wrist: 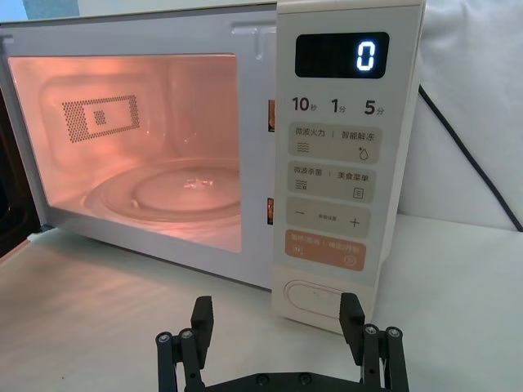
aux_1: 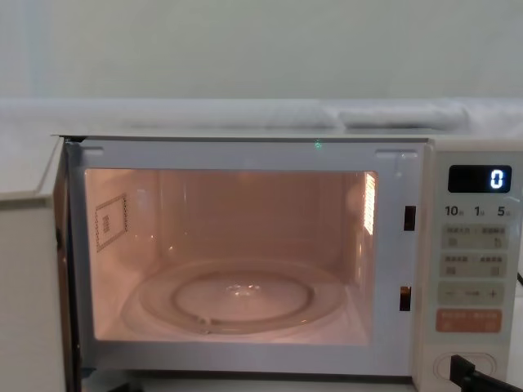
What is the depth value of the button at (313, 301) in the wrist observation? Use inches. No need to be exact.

10 in

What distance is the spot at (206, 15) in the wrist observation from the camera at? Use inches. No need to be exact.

8 in

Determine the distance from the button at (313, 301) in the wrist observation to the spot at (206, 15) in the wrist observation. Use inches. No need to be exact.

9 in

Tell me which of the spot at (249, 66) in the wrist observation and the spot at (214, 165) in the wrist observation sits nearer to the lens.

the spot at (249, 66) in the wrist observation

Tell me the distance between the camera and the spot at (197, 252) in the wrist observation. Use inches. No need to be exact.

12 in

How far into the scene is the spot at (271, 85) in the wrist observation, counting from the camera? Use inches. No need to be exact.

8 in

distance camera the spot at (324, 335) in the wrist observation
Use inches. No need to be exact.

11 in

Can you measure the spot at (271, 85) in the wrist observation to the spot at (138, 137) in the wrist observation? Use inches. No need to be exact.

15 in

